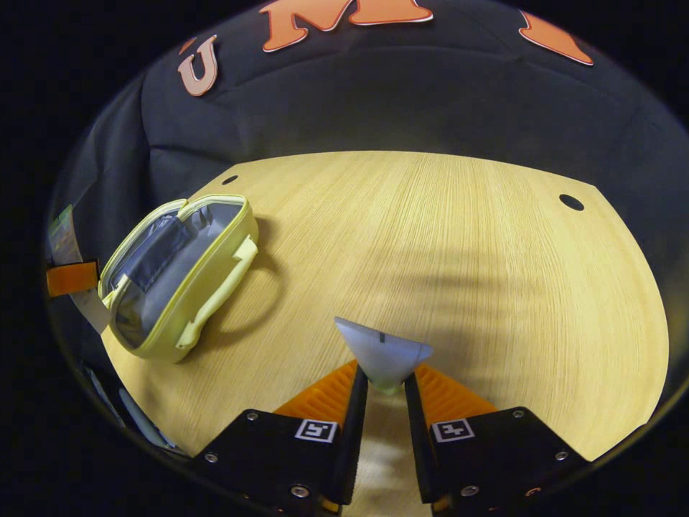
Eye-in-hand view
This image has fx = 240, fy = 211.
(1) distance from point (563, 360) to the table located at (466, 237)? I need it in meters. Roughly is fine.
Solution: I get 0.21 m.
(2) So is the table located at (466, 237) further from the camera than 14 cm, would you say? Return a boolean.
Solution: True
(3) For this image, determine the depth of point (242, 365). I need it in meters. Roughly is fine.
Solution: 0.21 m, roughly.
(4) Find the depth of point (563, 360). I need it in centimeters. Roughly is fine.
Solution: I'd estimate 13 cm.
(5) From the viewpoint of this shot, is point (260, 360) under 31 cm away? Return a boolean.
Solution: True
